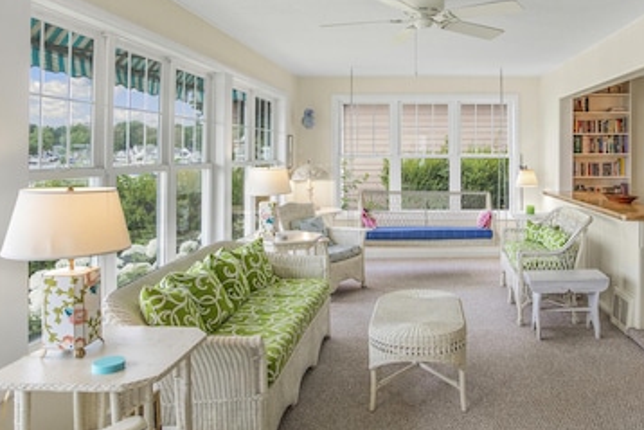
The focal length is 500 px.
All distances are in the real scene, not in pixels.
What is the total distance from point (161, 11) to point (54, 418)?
245cm

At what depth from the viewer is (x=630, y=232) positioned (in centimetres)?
373

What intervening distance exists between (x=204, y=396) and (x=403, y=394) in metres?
1.18

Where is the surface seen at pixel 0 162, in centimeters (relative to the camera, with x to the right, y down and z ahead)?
(-129, -24, 236)

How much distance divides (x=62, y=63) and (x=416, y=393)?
8.83ft

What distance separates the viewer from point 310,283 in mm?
3962

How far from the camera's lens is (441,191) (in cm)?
699

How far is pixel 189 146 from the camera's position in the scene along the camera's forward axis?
443 cm

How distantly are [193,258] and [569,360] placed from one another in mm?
2725

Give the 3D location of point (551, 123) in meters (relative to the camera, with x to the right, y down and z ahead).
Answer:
(3.05, -1.21, 6.12)

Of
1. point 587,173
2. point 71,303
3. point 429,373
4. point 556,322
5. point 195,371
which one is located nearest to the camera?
point 71,303

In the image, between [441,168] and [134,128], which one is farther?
[441,168]

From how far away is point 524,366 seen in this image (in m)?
3.35

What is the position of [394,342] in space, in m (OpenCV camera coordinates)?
(0.44, 0.71, 2.90)

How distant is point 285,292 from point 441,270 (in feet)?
9.64

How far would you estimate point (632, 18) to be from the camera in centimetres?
342

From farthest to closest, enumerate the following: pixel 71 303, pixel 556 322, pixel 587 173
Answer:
pixel 587 173, pixel 556 322, pixel 71 303

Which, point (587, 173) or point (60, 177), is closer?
point (60, 177)

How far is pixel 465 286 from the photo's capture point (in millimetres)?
5380

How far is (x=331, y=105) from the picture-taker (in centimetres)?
715

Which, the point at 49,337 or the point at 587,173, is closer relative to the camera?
the point at 49,337

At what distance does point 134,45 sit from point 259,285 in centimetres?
183

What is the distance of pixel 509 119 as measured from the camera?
265 inches
